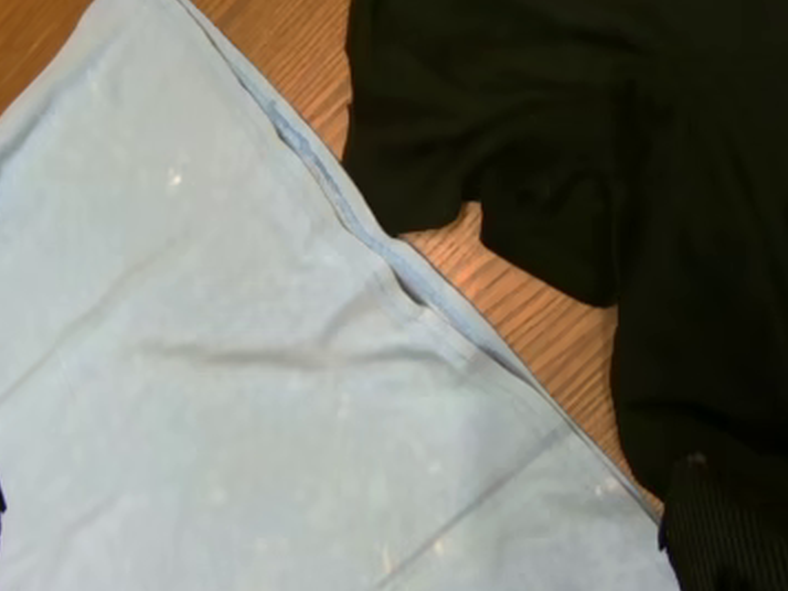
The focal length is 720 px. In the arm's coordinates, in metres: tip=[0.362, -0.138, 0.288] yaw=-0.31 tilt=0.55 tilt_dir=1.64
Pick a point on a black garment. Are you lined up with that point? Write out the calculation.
Black garment: at (698, 29)
Where the gripper would land: (455, 334)
Gap right in the picture ≈ 0.121 m
Gap up in the picture ≈ 0.153 m
Picture right, in the arm's axes = (cos(yaw), sin(yaw)) = (cos(-0.31), sin(-0.31)) = (0.952, -0.305)
Picture up, in the arm's axes = (-sin(yaw), cos(yaw)) = (0.305, 0.952)
Move = gap right * picture right + gap up * picture up = 0.121 * (0.952, -0.305) + 0.153 * (0.305, 0.952) = (0.162, 0.109) m
Target = tip + move = (0.362, -0.138) + (0.162, 0.109) = (0.524, -0.029) m
Distance to move = sqrt(0.162^2 + 0.109^2) = 0.195 m
Lined up (within 0.02 m)? 0.195 >= 0.02, so no
